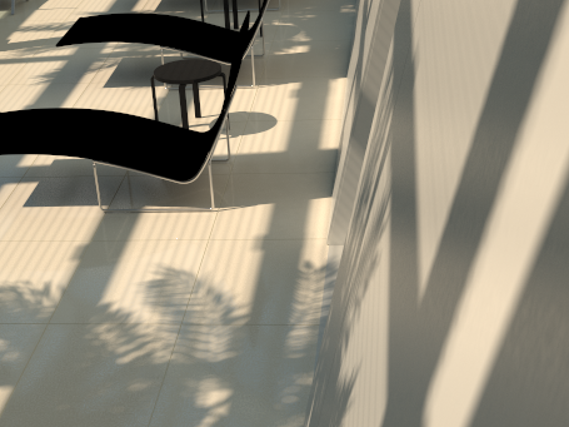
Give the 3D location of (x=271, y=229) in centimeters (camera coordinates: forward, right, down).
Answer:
(758, -9, 12)

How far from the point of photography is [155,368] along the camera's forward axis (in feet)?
19.8

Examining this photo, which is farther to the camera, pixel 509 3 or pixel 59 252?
pixel 59 252

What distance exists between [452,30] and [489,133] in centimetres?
87

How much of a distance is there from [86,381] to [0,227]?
7.48ft

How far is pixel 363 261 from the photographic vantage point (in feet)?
12.2

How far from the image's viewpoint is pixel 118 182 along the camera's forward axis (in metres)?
8.48

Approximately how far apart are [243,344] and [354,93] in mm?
2253

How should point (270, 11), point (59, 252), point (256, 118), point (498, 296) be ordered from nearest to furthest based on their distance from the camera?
point (498, 296) < point (59, 252) < point (256, 118) < point (270, 11)

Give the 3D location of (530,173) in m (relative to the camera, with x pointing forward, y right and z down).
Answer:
(1.35, 0.30, -0.04)

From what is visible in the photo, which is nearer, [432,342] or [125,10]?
[432,342]

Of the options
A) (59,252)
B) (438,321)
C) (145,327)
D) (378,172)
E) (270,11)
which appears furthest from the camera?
(270,11)

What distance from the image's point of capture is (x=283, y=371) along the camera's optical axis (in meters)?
5.94

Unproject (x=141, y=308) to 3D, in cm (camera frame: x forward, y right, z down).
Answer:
(666, -87, 58)

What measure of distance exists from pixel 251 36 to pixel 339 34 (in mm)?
1820

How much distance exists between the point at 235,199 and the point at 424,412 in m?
6.37

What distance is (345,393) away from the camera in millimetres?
3313

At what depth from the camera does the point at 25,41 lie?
12.1m

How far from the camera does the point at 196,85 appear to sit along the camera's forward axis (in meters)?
9.56

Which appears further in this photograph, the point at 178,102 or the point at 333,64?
the point at 333,64

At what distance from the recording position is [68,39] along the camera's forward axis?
1045 centimetres

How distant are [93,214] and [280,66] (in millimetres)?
3467

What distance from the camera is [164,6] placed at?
13107mm
